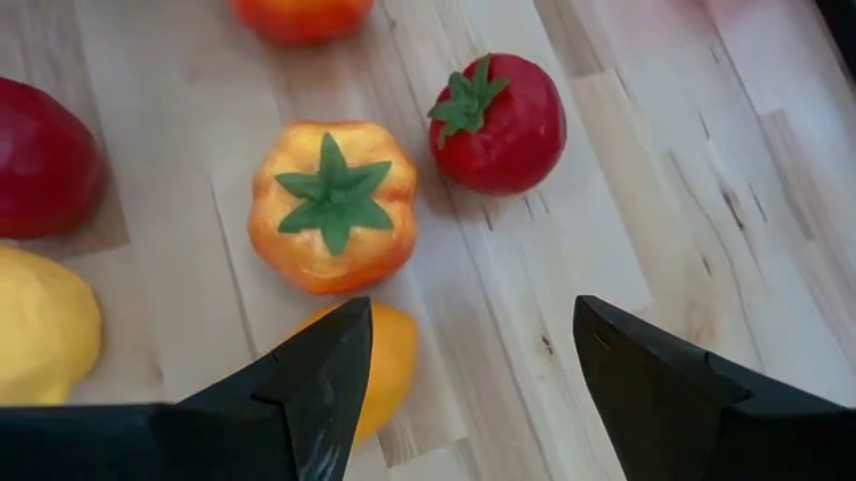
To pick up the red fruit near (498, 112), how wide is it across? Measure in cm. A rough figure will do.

7 centimeters

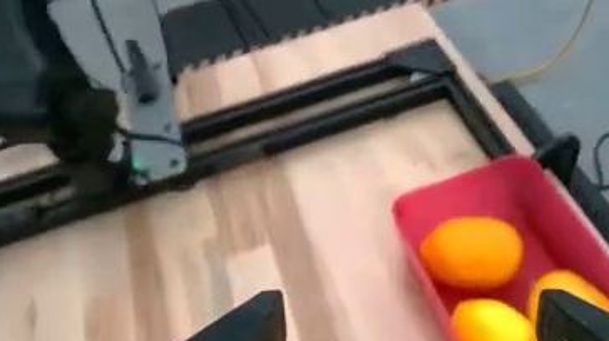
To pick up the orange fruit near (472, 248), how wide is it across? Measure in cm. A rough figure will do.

6 centimeters

